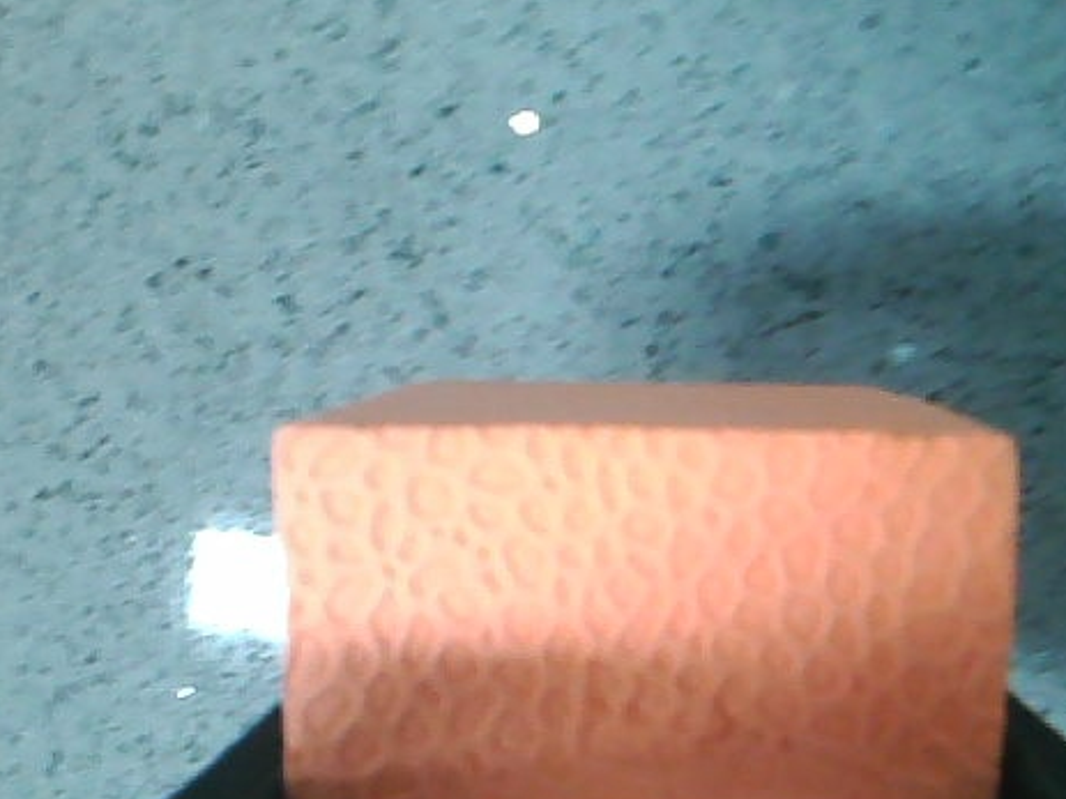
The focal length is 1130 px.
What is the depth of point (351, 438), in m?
0.09
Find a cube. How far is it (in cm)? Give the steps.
Location: (641, 689)
Edge pixels: (286, 696), (1002, 696)
Size in the image = 1002 - 286 = 716 px
True size ≈ 5.7 cm
Depth = focal length · true size / size in the image = 1130 · 5.7 / 716 = 9.0 cm
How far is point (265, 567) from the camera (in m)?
0.22
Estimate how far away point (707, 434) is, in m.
0.09
